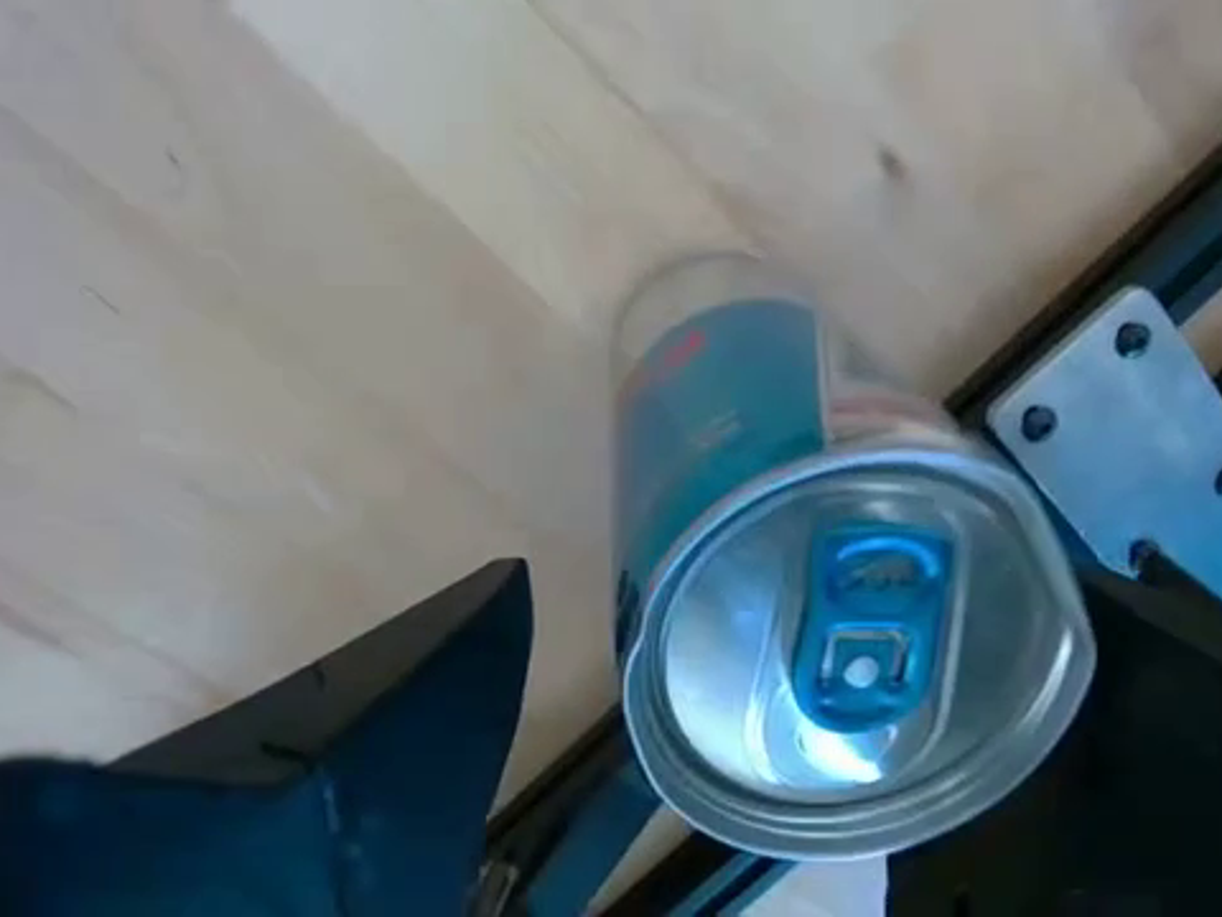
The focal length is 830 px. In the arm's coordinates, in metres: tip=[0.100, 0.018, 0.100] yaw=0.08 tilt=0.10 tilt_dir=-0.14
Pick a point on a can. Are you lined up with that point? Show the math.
Can: pixel (851, 632)
Where the gripper would land: (810, 601)
Gap right in the image ≈ 0.001 m
Gap up in the image ≈ 0.009 m (measured in the arm's xy plane; from this camera angle, the point appears below the landing spot)
Image right, in the arm's axes = (cos(yaw), sin(yaw)) = (cos(0.08), sin(0.08)) = (0.997, 0.080)
Image up, in the arm's axes = (-sin(yaw), cos(yaw)) = (-0.080, 0.997)
Move = gap right × image right + gap up × image up = 0.001 × (0.997, 0.080) + 0.009 × (-0.080, 0.997) = (0.000, 0.009) m
Target = tip + move = (0.100, 0.018) + (0.000, 0.009) = (0.100, 0.027) m
Length of the move = √(0.000² + 0.009²) = 0.009 m
Lined up (within 0.02 m)? 0.009 < 0.02, so yes
